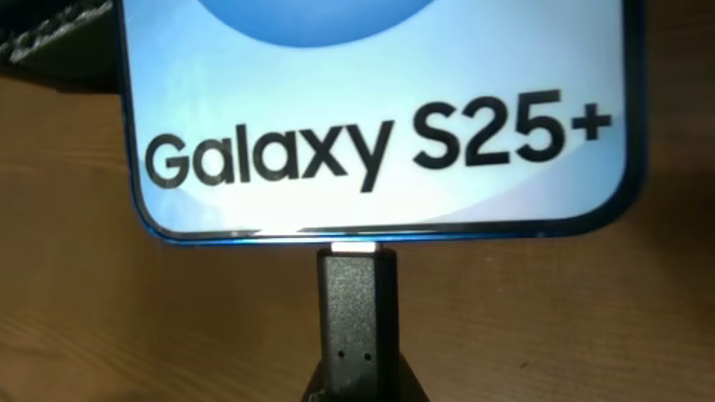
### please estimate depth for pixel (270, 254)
Its depth is about 347mm.

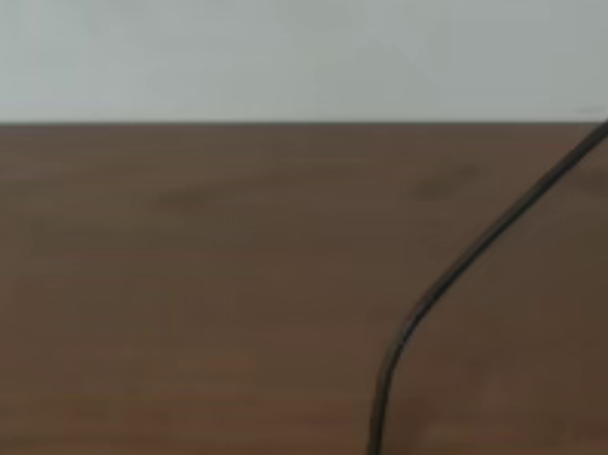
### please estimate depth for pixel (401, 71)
Its depth is about 601mm.

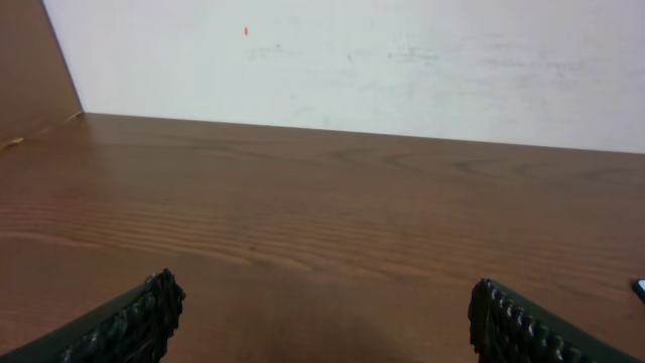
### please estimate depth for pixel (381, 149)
Its depth is about 552mm.

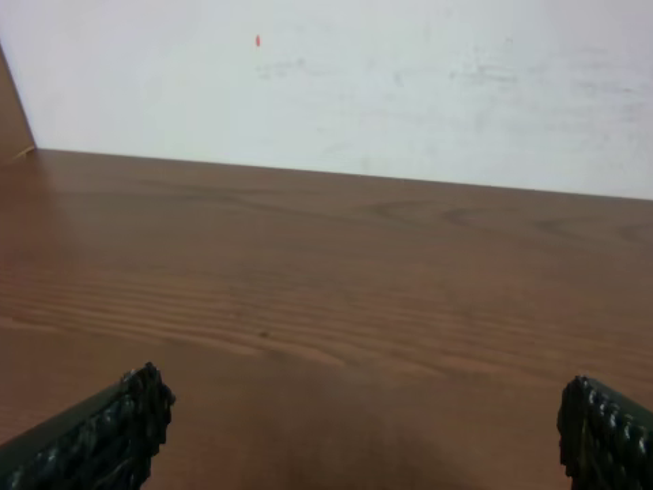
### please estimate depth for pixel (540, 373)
Its depth is about 311mm.

